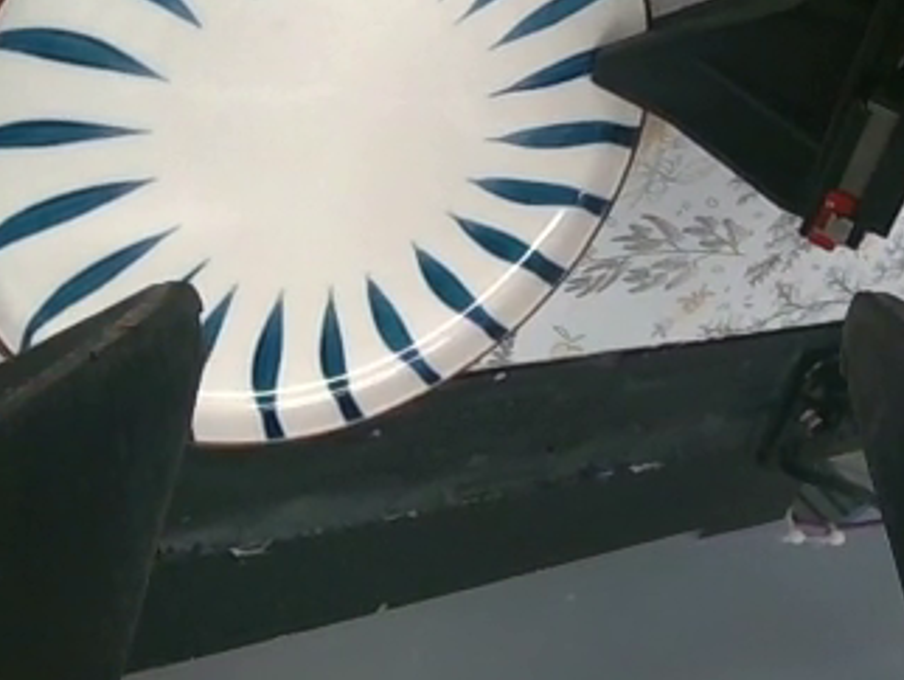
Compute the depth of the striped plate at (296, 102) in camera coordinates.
30.6 cm
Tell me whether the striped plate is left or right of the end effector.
left
